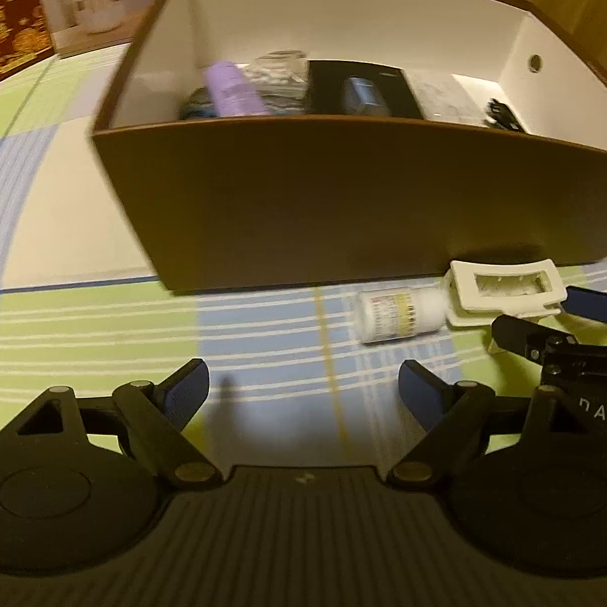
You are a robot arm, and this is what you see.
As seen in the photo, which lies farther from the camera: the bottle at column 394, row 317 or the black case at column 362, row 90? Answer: black case
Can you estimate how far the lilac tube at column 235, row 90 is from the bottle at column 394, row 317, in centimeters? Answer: 18.0
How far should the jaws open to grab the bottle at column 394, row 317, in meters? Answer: 0.027
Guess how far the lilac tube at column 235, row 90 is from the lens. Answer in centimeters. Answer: 23.0
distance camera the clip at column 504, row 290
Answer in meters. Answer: 0.210
